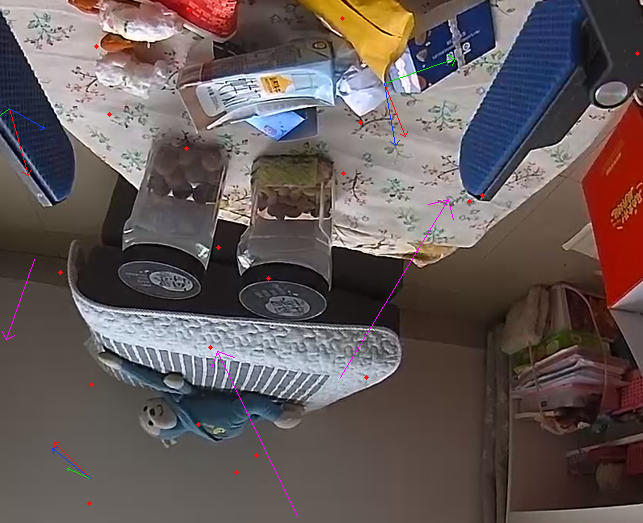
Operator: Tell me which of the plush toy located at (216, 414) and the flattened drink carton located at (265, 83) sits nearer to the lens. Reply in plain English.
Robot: The flattened drink carton is closer.
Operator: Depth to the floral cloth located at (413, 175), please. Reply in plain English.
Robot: Roughly 0.555 m from the viewpoint.
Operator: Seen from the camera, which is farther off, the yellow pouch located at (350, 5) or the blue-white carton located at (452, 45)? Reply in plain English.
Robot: That would be the blue-white carton.
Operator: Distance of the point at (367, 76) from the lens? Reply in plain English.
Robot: 0.358 m from the camera.
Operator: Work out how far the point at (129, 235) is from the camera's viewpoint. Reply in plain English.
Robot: About 0.468 m from the camera.
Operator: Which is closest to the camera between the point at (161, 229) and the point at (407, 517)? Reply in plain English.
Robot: The point at (161, 229) sits closer.
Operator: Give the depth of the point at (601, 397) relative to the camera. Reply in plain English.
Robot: About 1.108 m.
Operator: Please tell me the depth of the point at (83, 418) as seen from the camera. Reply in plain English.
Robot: 1.177 m.
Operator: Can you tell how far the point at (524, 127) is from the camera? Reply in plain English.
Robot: The camera is 0.091 m from the point at (524, 127).
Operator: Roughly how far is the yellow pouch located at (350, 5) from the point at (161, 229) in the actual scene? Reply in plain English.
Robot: Approximately 0.288 m.
